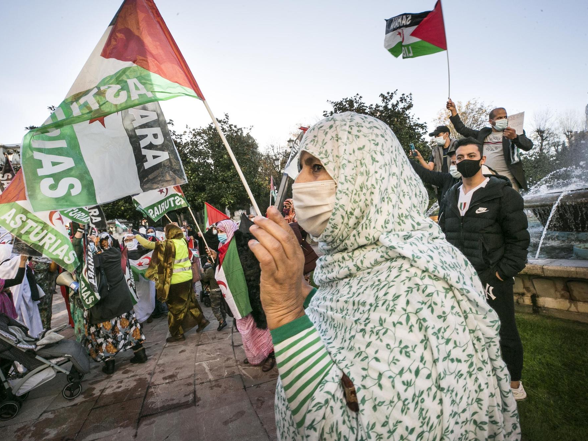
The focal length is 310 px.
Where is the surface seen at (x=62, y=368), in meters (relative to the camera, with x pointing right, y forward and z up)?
(-3.24, 4.28, -2.07)

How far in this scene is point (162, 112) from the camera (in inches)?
102

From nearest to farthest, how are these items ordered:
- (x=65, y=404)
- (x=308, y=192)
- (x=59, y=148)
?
1. (x=308, y=192)
2. (x=59, y=148)
3. (x=65, y=404)

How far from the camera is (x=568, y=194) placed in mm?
5171

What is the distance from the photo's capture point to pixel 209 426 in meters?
2.98

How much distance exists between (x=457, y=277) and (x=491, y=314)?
0.22m

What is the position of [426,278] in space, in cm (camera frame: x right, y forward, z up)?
(42, 101, -19)

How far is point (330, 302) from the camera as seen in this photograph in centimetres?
128

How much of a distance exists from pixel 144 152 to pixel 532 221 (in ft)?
37.3

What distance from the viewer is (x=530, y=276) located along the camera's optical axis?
420 centimetres

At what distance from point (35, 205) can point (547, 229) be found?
7.77 m

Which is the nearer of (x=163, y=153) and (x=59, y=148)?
(x=59, y=148)

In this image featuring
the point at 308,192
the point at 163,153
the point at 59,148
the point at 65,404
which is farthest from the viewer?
the point at 65,404

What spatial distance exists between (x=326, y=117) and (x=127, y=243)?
968cm

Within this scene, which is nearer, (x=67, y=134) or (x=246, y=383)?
(x=67, y=134)

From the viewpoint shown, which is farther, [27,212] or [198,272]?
[198,272]

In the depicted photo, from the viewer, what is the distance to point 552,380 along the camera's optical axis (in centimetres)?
284

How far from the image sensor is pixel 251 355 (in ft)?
12.9

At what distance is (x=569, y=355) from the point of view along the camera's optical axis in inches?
123

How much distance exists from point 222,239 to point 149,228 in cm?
651

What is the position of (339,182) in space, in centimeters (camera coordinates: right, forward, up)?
(18, 122, 15)

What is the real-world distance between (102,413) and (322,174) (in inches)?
156

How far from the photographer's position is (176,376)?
4.19 meters
